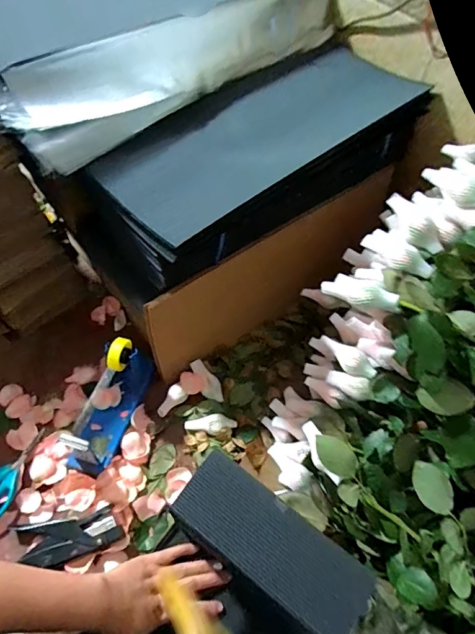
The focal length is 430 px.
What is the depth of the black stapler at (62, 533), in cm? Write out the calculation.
Endpoints: (17, 560), (125, 536)
Actual size ≈ 15.2 cm
Size in the image = √((125 − 17)² + (560 − 536)²) = 111 px
Depth = focal length × actual size / size in the image = 430 × 15.2 / 111 = 58.9 cm
